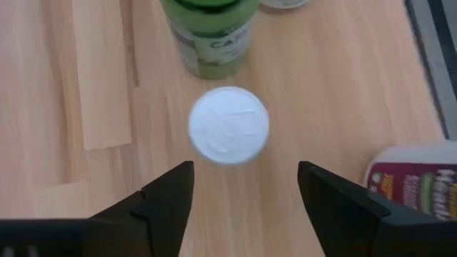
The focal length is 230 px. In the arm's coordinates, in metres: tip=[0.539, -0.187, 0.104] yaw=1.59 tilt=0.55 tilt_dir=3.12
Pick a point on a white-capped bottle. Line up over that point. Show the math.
White-capped bottle: at (228, 125)
Where the gripper would land: (239, 171)
Error right in the image ≈ -0.011 m
Error up in the image ≈ 0.017 m
Image right, in the arm's axes = (cos(yaw), sin(yaw)) = (cos(1.59), sin(1.59)) = (-0.019, 1.000)
Image up, in the arm's axes = (-sin(yaw), cos(yaw)) = (-1.000, -0.019)
Move = error right × image right + error up × image up = -0.011 × (-0.019, 1.000) + 0.017 × (-1.000, -0.019) = (-0.017, -0.011) m
Goal = tip + move = (0.539, -0.187) + (-0.017, -0.011) = (0.522, -0.198) m
Distance to move = √((-0.017)² + (-0.011)²) = 0.02025 m
Lined up to begin with (within 0.02 m)? 0.02025 ≥ 0.02, so no
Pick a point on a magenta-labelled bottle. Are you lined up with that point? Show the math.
Magenta-labelled bottle: at (413, 175)
Where the gripper would land: (239, 171)
Error right in the image ≈ 0.091 m
Error up in the image ≈ -0.003 m
Image right, in the arm's axes = (cos(yaw), sin(yaw)) = (cos(1.59), sin(1.59)) = (-0.019, 1.000)
Image up, in the arm's axes = (-sin(yaw), cos(yaw)) = (-1.000, -0.019)
Move = error right × image right + error up × image up = 0.091 × (-0.019, 1.000) + (-0.003) × (-1.000, -0.019) = (0.001, 0.091) m
Goal = tip + move = (0.539, -0.187) + (0.001, 0.091) = (0.540, -0.096) m
Distance to move = √(0.001² + 0.091²) = 0.091 m
Lined up (within 0.02 m)? 0.091 ≥ 0.02, so no
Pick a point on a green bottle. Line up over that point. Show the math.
Green bottle: at (211, 32)
Where the gripper would land: (239, 171)
Error right in the image ≈ -0.019 m
Error up in the image ≈ 0.059 m
Image right, in the arm's axes = (cos(yaw), sin(yaw)) = (cos(1.59), sin(1.59)) = (-0.019, 1.000)
Image up, in the arm's axes = (-sin(yaw), cos(yaw)) = (-1.000, -0.019)
Move = error right × image right + error up × image up = -0.019 × (-0.019, 1.000) + 0.059 × (-1.000, -0.019) = (-0.059, -0.020) m
Goal = tip + move = (0.539, -0.187) + (-0.059, -0.020) = (0.480, -0.207) m
Distance to move = √((-0.059)² + (-0.020)²) = 0.062 m
Lined up to begin with (within 0.02 m)? 0.062 ≥ 0.02, so no
